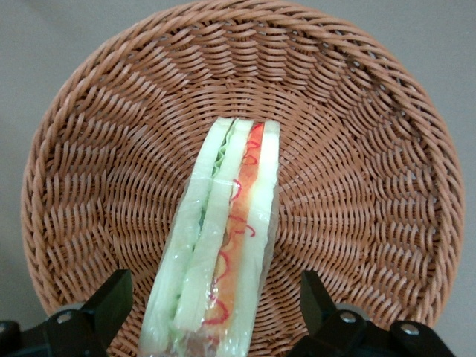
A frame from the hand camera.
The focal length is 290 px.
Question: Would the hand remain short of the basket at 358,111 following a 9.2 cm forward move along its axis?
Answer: no

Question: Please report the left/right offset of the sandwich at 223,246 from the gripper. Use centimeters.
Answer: right by 0.4 cm

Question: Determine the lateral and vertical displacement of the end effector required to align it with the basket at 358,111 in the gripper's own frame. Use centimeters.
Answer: right by 9.7 cm; up by 9.4 cm

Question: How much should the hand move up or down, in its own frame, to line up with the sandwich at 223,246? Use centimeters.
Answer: up by 2.5 cm

